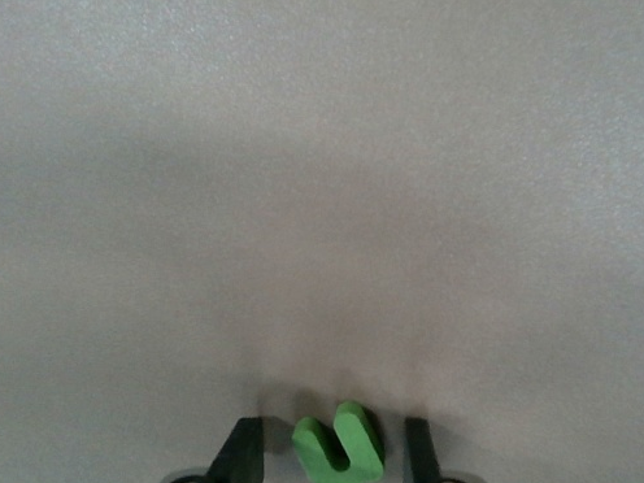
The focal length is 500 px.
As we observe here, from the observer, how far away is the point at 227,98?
0.477ft

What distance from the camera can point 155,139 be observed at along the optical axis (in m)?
0.151

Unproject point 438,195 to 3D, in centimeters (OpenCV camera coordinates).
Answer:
(3.2, -1.3, 13.9)

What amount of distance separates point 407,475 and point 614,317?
0.074 m

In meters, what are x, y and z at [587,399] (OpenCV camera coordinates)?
(0.078, 0.046, 0.139)

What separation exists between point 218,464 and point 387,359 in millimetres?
55

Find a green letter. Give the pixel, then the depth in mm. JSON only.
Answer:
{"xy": [360, 447], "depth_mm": 145}

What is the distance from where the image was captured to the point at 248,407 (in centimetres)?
15.8

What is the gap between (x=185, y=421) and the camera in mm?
162

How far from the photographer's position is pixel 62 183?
15.7 centimetres

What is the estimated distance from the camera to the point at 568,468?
0.143 metres

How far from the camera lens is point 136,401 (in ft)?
0.538

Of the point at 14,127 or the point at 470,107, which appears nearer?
the point at 470,107

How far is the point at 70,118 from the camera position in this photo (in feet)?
0.505

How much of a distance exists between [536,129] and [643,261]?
0.047 m

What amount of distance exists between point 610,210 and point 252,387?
117 millimetres
